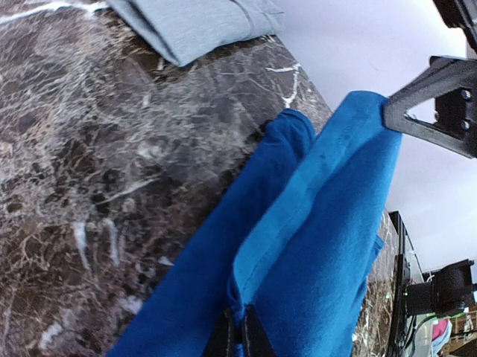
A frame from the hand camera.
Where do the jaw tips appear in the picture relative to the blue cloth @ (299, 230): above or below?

Below.

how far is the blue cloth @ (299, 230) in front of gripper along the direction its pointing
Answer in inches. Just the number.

1.5

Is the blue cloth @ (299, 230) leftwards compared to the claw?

No.

